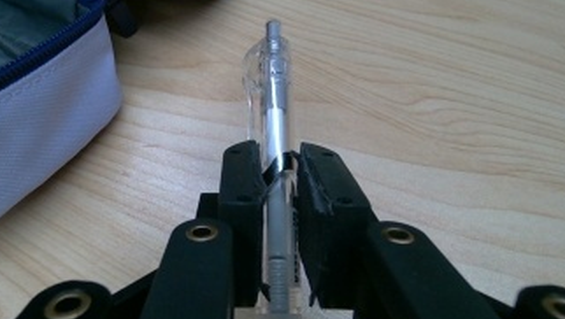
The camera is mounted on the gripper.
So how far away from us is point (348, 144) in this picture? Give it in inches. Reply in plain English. From where the picture was taken, point (348, 144) is about 6.4 inches away.
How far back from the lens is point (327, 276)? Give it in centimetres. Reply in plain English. Relative to the camera, point (327, 276) sits at a depth of 7.9 centimetres.
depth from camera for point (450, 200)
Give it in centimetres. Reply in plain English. Point (450, 200) appears at a camera distance of 15.5 centimetres.
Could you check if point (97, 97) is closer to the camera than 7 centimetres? no
